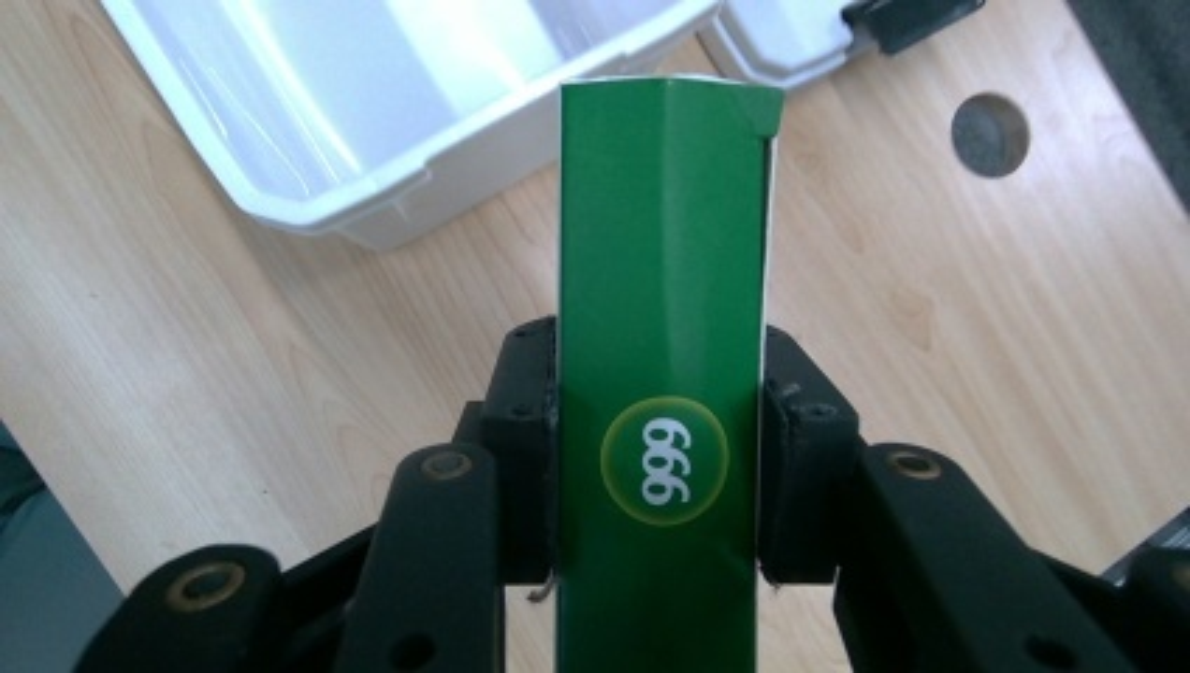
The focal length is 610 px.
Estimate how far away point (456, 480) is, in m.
0.069
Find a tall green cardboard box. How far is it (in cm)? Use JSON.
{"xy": [666, 138], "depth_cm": 7.9}
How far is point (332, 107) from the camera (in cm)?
29.9
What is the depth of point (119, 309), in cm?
28.9
